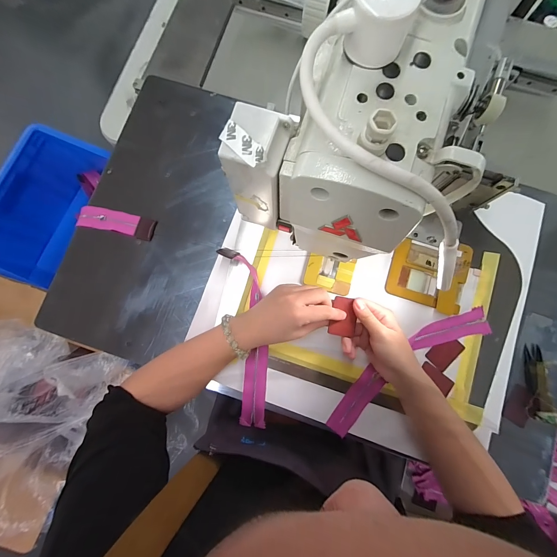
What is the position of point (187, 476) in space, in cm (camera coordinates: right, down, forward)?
(-9.1, 19.9, 28.2)

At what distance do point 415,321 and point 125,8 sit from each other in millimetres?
2288

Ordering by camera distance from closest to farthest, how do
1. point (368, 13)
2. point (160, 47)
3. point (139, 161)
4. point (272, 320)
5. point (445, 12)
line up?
point (368, 13) → point (445, 12) → point (272, 320) → point (139, 161) → point (160, 47)

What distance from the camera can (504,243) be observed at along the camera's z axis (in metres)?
0.444

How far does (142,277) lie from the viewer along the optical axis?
1.435 feet

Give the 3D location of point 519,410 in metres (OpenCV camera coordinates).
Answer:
(0.345, 0.188, 0.401)

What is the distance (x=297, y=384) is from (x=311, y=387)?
0.022 metres

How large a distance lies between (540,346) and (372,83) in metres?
0.454

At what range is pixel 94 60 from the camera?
5.501 feet

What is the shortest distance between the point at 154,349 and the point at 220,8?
0.628 metres

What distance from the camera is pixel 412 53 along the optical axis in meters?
0.193

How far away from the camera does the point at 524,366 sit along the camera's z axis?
413 millimetres

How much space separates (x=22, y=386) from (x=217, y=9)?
0.838m

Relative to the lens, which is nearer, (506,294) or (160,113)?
(506,294)

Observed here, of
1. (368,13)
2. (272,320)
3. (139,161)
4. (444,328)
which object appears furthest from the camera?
(139,161)

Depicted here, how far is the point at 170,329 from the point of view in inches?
16.62

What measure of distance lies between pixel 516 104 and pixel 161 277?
669 mm

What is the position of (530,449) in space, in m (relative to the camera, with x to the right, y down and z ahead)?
(0.352, 0.239, 0.392)

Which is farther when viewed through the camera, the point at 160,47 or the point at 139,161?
the point at 160,47

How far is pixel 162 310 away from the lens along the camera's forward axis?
42.7cm

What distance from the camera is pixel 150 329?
0.423 meters

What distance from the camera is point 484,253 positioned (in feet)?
1.448
